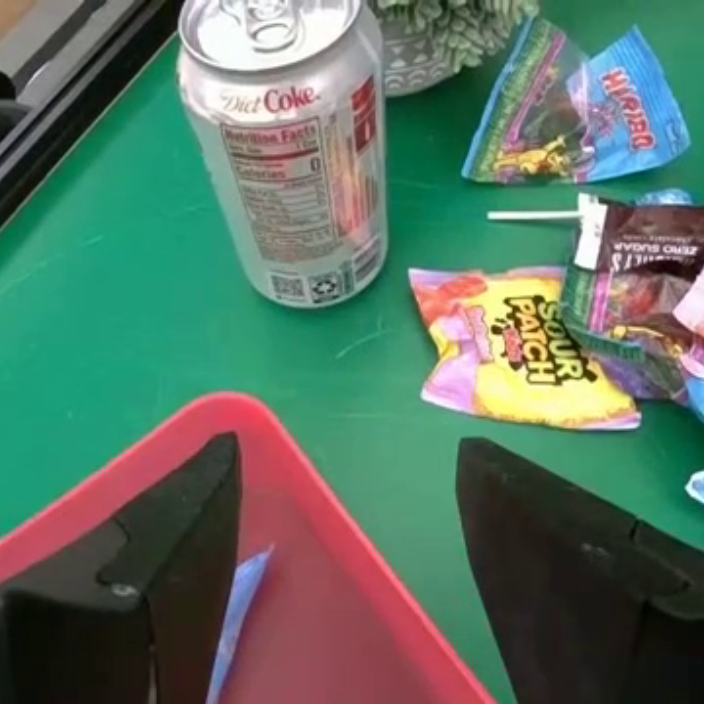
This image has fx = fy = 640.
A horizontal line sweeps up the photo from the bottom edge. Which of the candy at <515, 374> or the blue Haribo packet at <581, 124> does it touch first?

the candy

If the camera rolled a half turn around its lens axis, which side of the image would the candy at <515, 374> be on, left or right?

left

